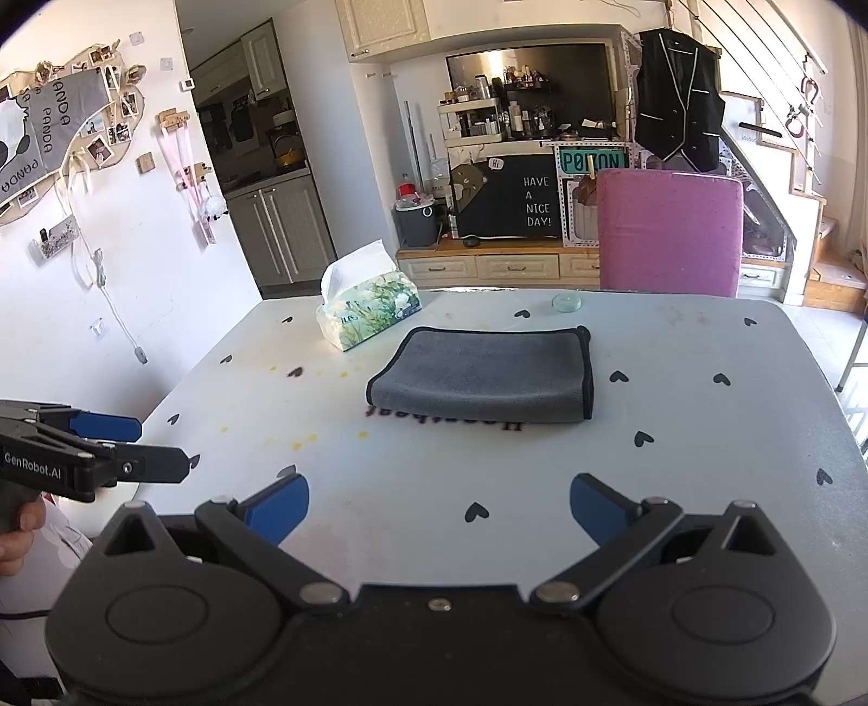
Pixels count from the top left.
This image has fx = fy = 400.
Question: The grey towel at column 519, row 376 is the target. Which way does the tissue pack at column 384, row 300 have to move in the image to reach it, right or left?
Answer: right

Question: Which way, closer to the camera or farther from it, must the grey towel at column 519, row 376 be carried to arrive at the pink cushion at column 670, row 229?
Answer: farther

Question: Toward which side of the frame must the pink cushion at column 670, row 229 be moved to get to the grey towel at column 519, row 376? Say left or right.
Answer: left

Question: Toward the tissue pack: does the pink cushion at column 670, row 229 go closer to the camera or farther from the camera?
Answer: closer

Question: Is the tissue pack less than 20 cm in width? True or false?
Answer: True.

